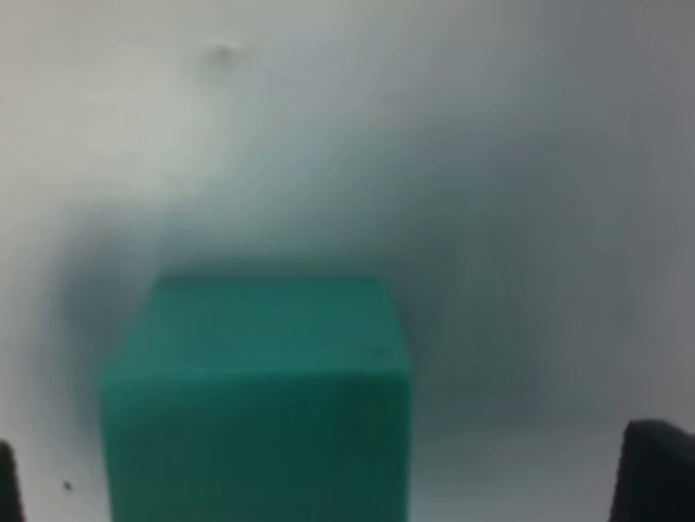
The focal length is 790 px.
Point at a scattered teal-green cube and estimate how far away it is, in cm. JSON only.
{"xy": [254, 426], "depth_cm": 10.4}
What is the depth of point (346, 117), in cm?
13.1
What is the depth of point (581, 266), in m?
0.138
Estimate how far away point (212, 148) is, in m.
0.132
